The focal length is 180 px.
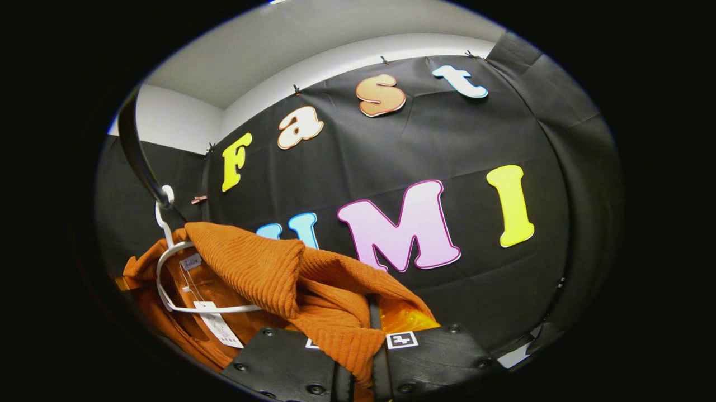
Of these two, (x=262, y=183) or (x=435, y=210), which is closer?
(x=435, y=210)

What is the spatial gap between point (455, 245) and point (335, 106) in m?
0.743

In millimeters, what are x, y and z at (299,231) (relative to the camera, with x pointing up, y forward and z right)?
(-102, 594, -211)

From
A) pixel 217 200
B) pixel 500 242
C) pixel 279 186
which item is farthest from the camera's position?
pixel 217 200

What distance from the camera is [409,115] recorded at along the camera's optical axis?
1.831ft

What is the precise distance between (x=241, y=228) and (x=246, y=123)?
684 mm

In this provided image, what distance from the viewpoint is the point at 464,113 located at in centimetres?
49.7

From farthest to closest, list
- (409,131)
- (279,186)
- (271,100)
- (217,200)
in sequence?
(271,100) > (217,200) > (279,186) > (409,131)

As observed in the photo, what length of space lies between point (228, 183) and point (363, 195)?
73.0 cm

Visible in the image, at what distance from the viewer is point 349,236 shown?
544 millimetres

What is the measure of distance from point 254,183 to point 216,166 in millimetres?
458

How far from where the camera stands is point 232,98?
1409 mm

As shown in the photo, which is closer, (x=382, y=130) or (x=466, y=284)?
(x=466, y=284)

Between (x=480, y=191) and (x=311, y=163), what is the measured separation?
589 mm

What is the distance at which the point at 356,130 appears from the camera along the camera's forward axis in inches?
23.69

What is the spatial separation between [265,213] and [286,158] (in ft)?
0.874

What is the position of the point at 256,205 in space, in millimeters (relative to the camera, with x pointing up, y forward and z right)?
(3, 669, -438)

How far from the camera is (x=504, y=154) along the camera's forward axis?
43.7 cm

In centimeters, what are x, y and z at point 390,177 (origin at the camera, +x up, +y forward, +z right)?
(9.9, 54.1, 9.6)

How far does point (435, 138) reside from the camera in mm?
522

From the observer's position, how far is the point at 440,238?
0.467 m

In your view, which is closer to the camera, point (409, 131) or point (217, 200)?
point (409, 131)

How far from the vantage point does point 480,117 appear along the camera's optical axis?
47.7 centimetres
